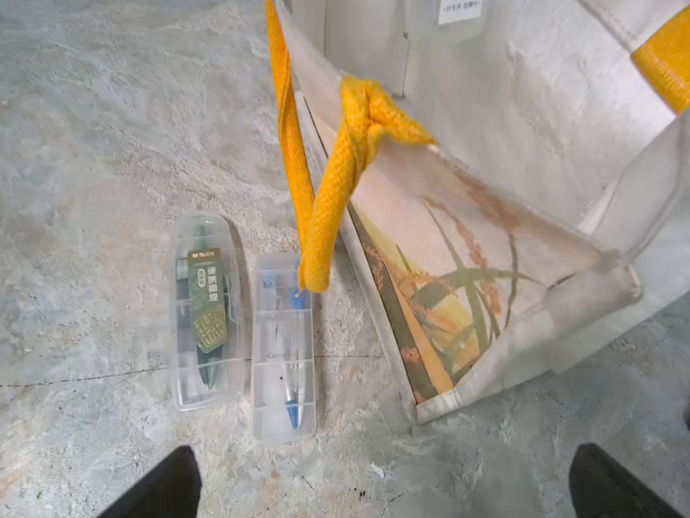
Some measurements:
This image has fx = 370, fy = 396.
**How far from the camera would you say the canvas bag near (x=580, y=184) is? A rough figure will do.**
22 cm

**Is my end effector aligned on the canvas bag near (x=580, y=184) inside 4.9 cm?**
no

